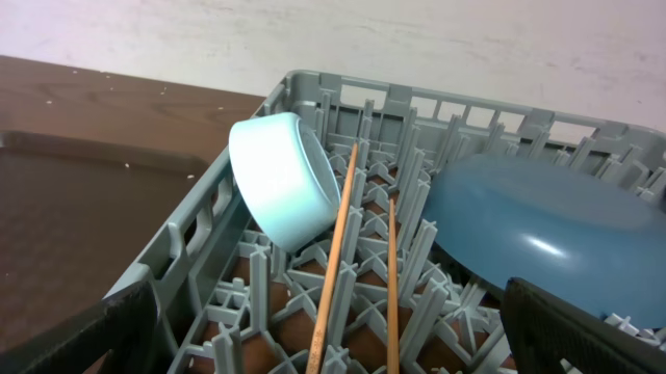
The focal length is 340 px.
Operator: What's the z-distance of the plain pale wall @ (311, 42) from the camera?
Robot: 55.3 cm
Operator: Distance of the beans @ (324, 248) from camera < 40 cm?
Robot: I don't see the beans anywhere in the frame.
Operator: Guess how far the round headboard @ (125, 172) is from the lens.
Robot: I'd need a view that shows the round headboard, and this one doesn't.
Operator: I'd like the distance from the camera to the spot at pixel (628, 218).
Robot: 23.6 cm
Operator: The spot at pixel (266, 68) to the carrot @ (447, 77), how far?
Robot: I can't see the carrot here.
